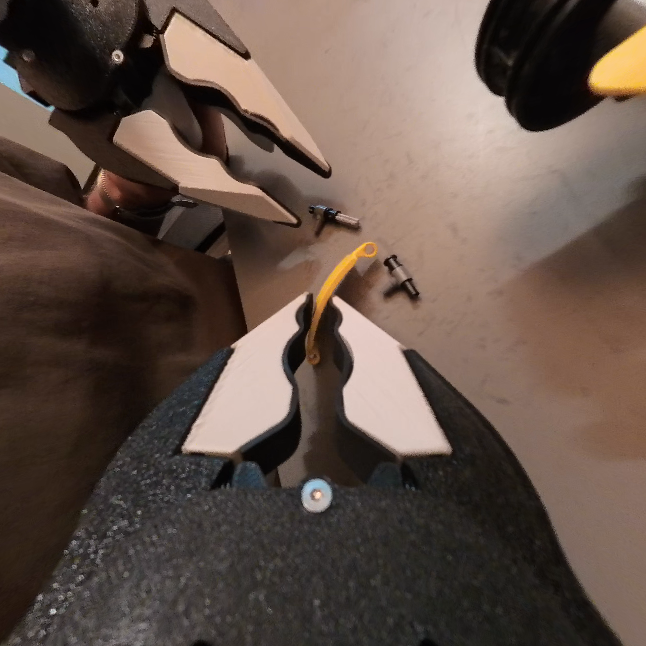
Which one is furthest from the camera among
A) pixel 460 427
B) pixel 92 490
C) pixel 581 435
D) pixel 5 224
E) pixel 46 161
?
pixel 46 161

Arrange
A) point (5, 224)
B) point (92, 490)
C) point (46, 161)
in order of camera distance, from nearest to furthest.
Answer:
point (92, 490), point (5, 224), point (46, 161)

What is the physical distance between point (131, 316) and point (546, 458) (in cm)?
24.6

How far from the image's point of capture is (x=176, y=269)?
242mm

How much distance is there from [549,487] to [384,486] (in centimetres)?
7.8

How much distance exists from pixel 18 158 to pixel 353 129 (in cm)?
29.8

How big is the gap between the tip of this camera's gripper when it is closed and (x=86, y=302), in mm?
156

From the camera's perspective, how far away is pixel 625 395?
0.282ft

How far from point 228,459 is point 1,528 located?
0.141m

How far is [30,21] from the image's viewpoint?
0.421 feet

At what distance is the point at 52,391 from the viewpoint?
0.481ft

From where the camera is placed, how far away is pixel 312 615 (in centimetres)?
3.9

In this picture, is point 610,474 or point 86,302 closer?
point 610,474

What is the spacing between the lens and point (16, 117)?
2255mm

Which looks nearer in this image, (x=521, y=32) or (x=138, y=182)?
(x=521, y=32)

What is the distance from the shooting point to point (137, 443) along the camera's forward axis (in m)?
0.065

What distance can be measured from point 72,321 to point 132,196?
0.109 meters

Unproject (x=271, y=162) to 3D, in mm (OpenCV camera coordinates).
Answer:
(-40, -125, 210)

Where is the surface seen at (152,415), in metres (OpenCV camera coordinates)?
(-0.045, 0.025, 0.072)

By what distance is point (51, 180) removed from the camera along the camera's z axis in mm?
257

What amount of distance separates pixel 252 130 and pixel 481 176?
0.398ft

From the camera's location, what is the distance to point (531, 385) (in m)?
0.100

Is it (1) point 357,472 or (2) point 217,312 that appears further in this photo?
(2) point 217,312

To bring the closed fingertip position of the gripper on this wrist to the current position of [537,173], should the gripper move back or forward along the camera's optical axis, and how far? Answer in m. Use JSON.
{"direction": "back", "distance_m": 0.044}

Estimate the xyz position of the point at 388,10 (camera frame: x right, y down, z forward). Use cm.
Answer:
(4.0, -19.1, 16.6)

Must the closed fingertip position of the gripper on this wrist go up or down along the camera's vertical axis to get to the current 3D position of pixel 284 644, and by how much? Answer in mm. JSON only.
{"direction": "down", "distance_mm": 58}

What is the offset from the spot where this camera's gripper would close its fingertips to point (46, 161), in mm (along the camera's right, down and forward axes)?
(-268, -142, 110)
